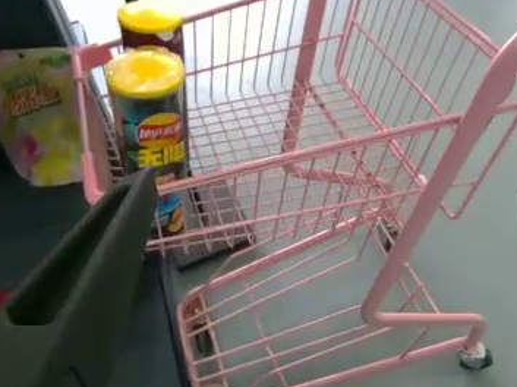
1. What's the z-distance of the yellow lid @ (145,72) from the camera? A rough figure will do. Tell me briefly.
The yellow lid @ (145,72) is at a depth of 42 centimetres.
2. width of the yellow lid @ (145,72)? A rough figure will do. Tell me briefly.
To fit around the yellow lid @ (145,72), the fingers should spread 7 centimetres.
